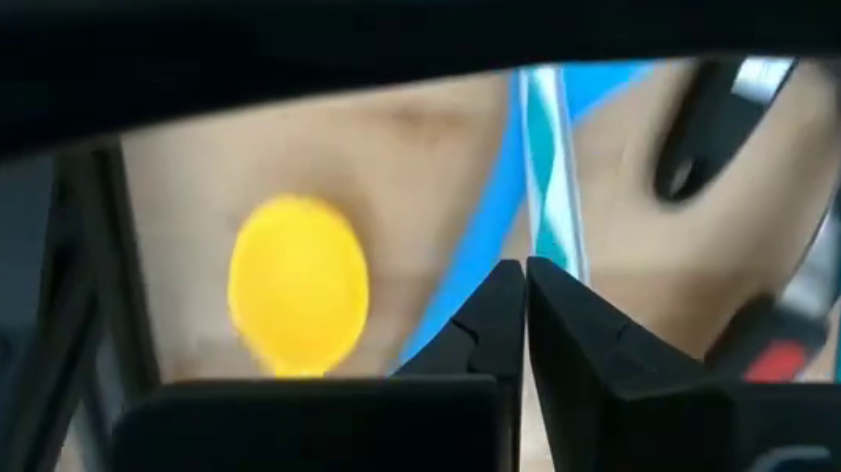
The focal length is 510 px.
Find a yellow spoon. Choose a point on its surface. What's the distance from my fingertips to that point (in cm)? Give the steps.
Where the fingertips would meet: at (527, 282), depth ≈ 11.0 cm
Yellow spoon: at (296, 283), depth ≈ 15.9 cm
Forward = object depth − fingertip depth = 15.9 − 11.0 = 4.9 cm
Right of the fingertips ≈ -6.7 cm
Down from the fingertips ≈ 0.9 cm
Total distance = √(forward² + right² + down²) = √(4.9² + (-6.7)² + 0.9²) = 8.3 cm
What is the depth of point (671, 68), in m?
0.14
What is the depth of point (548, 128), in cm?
13.0
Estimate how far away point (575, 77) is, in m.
0.13
